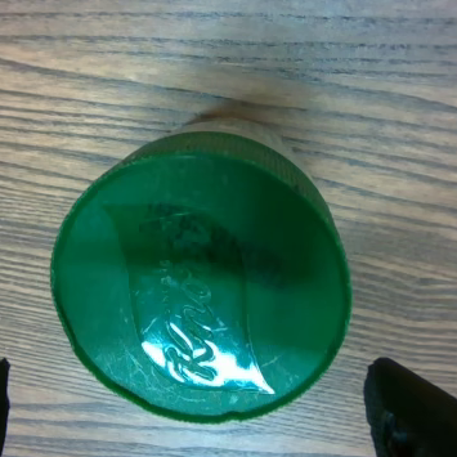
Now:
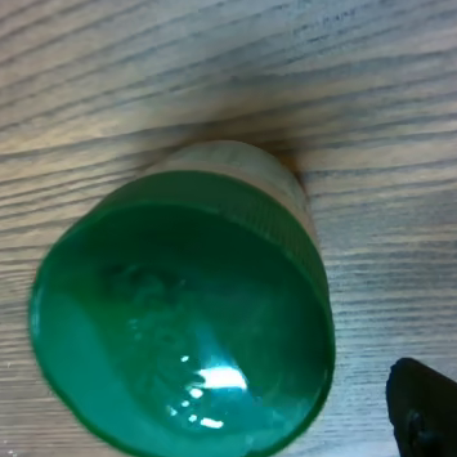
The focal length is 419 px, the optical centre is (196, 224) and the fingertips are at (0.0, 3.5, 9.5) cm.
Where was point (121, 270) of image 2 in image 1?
[173, 212]
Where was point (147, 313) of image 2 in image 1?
[183, 259]
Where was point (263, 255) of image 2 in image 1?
[315, 235]
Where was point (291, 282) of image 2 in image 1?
[331, 266]
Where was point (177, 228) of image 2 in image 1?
[245, 188]
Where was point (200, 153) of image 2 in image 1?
[245, 128]
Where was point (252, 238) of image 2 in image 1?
[312, 218]
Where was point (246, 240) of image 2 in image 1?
[305, 217]
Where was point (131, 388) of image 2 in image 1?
[140, 325]
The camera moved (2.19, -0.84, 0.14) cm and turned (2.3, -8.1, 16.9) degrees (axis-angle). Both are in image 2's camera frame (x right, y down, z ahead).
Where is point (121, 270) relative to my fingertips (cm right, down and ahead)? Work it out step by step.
In image 1: (173, 212)
Lens distortion: small
With the camera's turn undone = (173, 212) rotated by (-2.3, 8.1, -16.9) degrees = (231, 227)
Shift in x = 231 - 121 = 110 px
Pixels from centre = 231 - 196 = 35 px
Depth = (focal length * move right - pixels from centre * move ahead) / shift = (419 * 2.19 - 35 * 0.14) / 110 = (917.61 - 4.9) / 110 = 912.71 / 110 = 8.3 cm
Right of the camera = (x - centre x) * depth / focal length = (121 - 196) * 8.3 / 419 = -1.5 cm
Down from the camera = (y - centre y) * depth / focal length = (270 - 224) * 8.3 / 419 = 0.9 cm
From the fingertips = (right, down, depth) - fingertips = (-1.5, 0.9, 8.3) - (0.0, 3.5, 9.5) = (-1.5, -2.6, -1.2) cm
Between the fingers? no
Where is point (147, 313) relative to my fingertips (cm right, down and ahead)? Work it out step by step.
In image 1: (183, 259)
Lens distortion: small
With the camera's turn undone = (183, 259) rotated by (-2.3, 8.1, -16.9) degrees = (255, 270)
Shift in x = 255 - 147 = 108 px
Pixels from centre = 255 - 196 = 59 px
Depth = (focal length * move right - pixels from centre * move ahead) / shift = (419 * 2.19 - 59 * 0.14) / 108 = (917.61 - 8.26) / 108 = 909.35 / 108 = 8.4 cm
Right of the camera = (x - centre x) * depth / focal length = (147 - 196) * 8.4 / 419 = -1.0 cm
Down from the camera = (y - centre y) * depth / focal length = (313 - 224) * 8.4 / 419 = 1.8 cm
From the fingertips = (right, down, depth) - fingertips = (-1.0, 1.8, 8.4) - (0.0, 3.5, 9.5) = (-1.0, -1.7, -1.1) cm
Between the fingers? no
